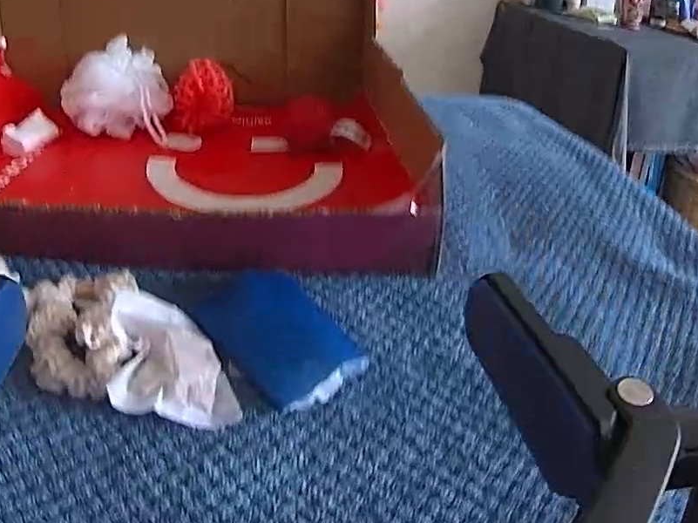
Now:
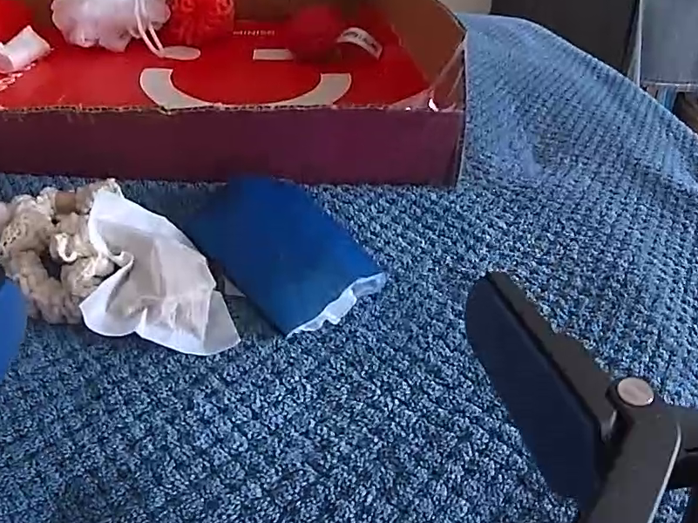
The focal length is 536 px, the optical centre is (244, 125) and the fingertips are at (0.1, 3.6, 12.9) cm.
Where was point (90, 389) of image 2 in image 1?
[114, 456]
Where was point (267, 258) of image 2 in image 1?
[265, 344]
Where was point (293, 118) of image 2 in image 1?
[288, 223]
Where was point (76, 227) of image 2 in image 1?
[99, 319]
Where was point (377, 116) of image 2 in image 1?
[364, 219]
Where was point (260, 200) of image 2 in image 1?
[259, 292]
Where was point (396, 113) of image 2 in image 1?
[381, 216]
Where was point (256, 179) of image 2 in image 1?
[256, 273]
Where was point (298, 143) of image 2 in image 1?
[293, 243]
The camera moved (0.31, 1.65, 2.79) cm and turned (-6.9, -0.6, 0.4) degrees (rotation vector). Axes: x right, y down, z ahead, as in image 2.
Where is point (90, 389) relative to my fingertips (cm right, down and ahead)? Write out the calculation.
Same point in image 1: (114, 456)
Lens distortion: too large to triangulate
Estimated depth ≈ 14.1 cm
Right of the camera ≈ -4.6 cm
Down from the camera ≈ 7.9 cm
From the fingertips = (right, down, depth) - fingertips = (-4.6, 7.9, 14.1) - (0.1, 3.6, 12.9) = (-4.7, 4.3, 1.2) cm
Is that point where the fingertips would close? no
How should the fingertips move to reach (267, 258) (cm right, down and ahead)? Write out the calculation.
Same point in image 1: (265, 344)
Lens distortion: too large to triangulate
Estimated depth ≈ 17.8 cm
Right of the camera = (x - centre x) * depth / focal length = (267 - 244) * 17.8 / 536 = 0.8 cm
Down from the camera = (y - centre y) * depth / focal length = (258 - 125) * 17.8 / 536 = 4.4 cm
From the fingertips = (right, down, depth) - fingertips = (0.8, 4.4, 17.8) - (0.1, 3.6, 12.9) = (0.7, 0.8, 4.9) cm
Is that point where the fingertips would close? no
